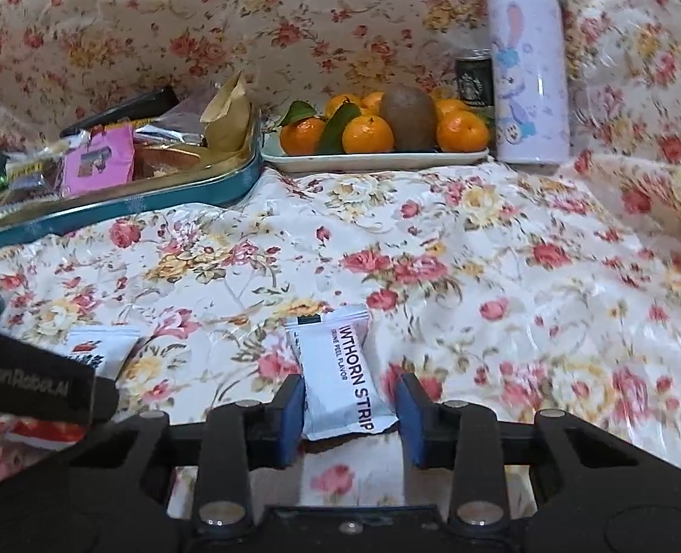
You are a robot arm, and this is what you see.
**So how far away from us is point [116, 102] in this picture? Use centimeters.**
About 44.1 cm

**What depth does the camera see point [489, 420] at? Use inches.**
About 3.4 in

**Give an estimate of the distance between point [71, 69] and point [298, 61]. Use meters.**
About 0.261 m

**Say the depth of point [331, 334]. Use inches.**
About 6.6 in

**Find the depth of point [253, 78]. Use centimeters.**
About 42.8 cm

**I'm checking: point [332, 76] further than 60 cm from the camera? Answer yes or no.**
No

